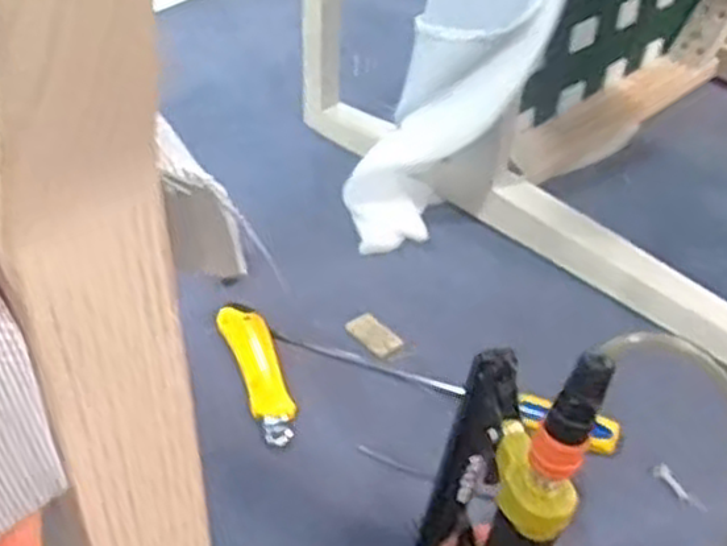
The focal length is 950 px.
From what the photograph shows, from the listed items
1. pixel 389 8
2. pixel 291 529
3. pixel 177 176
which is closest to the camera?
pixel 177 176

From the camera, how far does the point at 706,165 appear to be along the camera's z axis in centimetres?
111.8

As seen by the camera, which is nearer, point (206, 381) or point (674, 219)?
point (206, 381)

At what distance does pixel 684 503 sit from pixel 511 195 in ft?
1.161

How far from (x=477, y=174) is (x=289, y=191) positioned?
7.86 inches

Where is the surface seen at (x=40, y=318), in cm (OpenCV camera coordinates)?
(-7.3, 1.0, 21.8)

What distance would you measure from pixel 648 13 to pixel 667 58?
0.272ft

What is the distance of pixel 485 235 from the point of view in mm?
950

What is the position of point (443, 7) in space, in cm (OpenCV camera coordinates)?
(7.5, -25.0, 89.4)

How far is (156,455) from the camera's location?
0.278m

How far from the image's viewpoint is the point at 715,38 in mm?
1235

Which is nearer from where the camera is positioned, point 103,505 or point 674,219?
point 103,505

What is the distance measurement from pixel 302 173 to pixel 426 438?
39.3 centimetres

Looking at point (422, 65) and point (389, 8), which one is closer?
point (422, 65)

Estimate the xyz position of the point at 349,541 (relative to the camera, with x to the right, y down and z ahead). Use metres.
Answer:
(-0.010, 0.190, 0.676)

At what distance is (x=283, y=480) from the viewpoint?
723 mm

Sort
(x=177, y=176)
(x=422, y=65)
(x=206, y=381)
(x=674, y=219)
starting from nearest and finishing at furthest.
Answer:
1. (x=177, y=176)
2. (x=206, y=381)
3. (x=422, y=65)
4. (x=674, y=219)

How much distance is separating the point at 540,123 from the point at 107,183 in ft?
3.037

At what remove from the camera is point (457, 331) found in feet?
2.790

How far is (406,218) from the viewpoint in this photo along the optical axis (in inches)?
36.82

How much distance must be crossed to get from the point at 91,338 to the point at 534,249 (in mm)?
728

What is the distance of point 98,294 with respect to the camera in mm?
230

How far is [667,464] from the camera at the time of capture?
0.729m
